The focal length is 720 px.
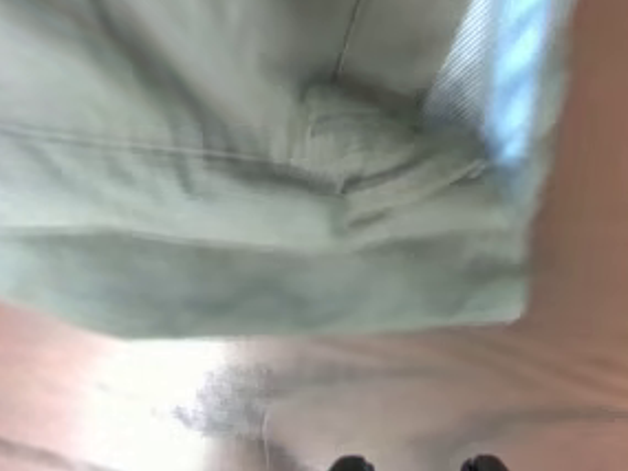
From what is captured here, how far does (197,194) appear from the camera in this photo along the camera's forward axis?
0.227 metres

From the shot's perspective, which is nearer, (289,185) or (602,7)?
(289,185)

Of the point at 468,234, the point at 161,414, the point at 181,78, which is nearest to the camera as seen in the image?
the point at 181,78

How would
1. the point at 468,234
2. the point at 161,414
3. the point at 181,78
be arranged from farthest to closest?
1. the point at 161,414
2. the point at 468,234
3. the point at 181,78

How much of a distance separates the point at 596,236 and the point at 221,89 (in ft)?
0.517

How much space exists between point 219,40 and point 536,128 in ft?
0.361

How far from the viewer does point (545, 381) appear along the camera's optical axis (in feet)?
0.961

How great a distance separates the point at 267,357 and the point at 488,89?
13.2 cm

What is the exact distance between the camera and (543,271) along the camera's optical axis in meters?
0.281

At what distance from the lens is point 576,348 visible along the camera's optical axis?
0.290 meters

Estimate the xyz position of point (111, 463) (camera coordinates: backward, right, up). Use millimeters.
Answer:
(-292, -78, -89)

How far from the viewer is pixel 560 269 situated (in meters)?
0.282

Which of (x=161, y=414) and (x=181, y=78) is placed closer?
(x=181, y=78)

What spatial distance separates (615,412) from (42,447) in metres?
0.234

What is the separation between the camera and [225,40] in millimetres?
229

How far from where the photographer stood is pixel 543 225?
0.277 meters

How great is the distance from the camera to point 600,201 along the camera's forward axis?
276 millimetres

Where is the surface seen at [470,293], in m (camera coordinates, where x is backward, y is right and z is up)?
(-0.259, 0.058, -0.022)

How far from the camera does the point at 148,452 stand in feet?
0.958

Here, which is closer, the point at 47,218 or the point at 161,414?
the point at 47,218

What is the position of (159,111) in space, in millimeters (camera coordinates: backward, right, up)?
(-221, -45, 37)

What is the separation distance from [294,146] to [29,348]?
13.0cm

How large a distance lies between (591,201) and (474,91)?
75 mm
